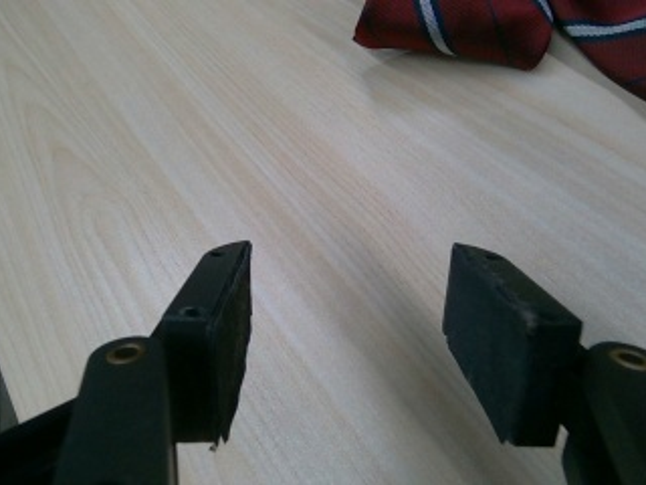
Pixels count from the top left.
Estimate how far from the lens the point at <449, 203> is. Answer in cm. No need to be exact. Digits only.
15
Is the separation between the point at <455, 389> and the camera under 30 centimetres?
yep
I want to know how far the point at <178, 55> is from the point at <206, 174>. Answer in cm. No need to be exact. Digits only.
7
